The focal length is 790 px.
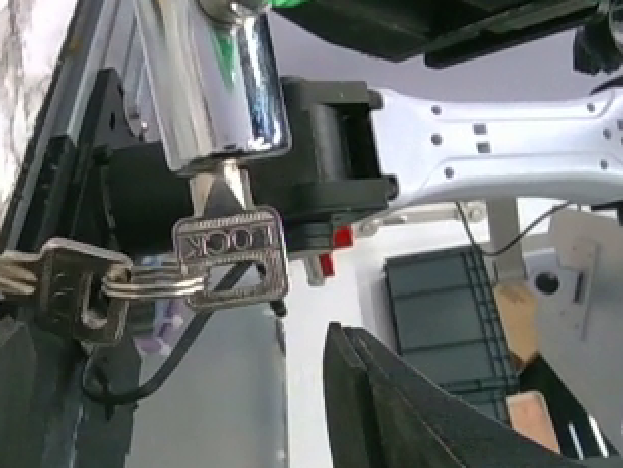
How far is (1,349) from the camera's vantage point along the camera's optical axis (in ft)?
0.392

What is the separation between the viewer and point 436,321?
109.89 inches

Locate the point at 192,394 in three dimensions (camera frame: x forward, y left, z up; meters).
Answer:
(0.562, 0.086, -0.115)

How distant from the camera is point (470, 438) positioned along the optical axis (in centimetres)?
9.2

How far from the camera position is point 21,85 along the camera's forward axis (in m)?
0.362

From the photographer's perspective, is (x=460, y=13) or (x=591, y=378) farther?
(x=591, y=378)

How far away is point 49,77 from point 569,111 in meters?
0.291

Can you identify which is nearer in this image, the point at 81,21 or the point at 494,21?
the point at 494,21

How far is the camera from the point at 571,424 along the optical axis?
255.5cm

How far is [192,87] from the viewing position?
125 millimetres

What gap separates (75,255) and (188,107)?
30 mm

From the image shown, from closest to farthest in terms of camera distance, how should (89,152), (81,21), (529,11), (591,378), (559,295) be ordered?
(529,11) → (89,152) → (81,21) → (591,378) → (559,295)

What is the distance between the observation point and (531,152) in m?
0.452

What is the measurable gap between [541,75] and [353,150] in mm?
319

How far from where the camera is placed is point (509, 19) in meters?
0.171

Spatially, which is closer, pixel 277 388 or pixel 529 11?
pixel 529 11

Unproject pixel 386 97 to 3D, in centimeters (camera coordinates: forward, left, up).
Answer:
(41.0, -3.7, 6.9)

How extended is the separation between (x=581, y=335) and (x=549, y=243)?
123 mm

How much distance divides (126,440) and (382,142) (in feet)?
0.675

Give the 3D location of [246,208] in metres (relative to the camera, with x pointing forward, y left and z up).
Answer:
(0.130, 0.011, 0.004)

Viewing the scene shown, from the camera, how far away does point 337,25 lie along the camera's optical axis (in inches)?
7.04

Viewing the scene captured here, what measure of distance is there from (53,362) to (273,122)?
0.837 ft

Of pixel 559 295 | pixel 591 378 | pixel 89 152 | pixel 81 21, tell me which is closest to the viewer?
pixel 89 152
